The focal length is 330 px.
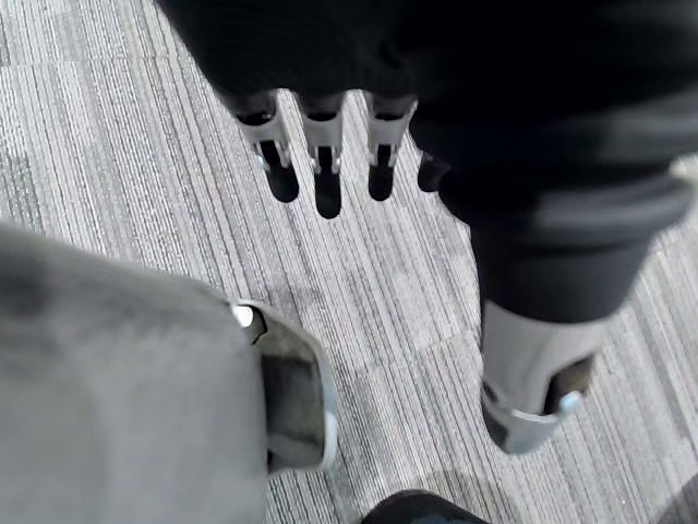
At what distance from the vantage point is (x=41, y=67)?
1.129 ft

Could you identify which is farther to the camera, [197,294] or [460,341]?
[460,341]

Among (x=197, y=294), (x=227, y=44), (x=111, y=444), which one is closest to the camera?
(x=227, y=44)

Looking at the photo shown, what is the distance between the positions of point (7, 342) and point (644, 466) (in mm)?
772

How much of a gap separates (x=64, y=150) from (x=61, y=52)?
11.7 centimetres

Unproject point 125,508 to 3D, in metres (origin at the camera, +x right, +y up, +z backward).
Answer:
(-0.075, -0.077, -0.106)

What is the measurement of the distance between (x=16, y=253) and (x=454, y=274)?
1.466 ft

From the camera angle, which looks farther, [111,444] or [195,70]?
[195,70]

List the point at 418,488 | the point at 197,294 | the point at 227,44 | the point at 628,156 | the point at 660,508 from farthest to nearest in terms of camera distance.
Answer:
the point at 660,508 → the point at 418,488 → the point at 197,294 → the point at 227,44 → the point at 628,156

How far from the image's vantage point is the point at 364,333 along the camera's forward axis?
0.407 m

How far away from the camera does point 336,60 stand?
0.063 metres

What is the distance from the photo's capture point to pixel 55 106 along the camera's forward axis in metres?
0.342

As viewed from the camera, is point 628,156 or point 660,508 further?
point 660,508

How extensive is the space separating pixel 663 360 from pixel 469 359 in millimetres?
436

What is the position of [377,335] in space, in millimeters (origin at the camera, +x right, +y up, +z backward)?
(25, -81, -412)

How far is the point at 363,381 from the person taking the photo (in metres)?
0.393

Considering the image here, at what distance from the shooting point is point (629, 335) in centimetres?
58.1

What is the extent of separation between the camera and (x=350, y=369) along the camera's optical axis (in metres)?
0.391

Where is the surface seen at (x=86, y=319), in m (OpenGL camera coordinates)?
(-0.091, -0.016, -0.111)

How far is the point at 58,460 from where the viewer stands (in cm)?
9.3

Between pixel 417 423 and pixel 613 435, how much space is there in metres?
0.357

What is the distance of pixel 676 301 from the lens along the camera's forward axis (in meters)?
0.654

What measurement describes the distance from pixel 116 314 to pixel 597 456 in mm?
645
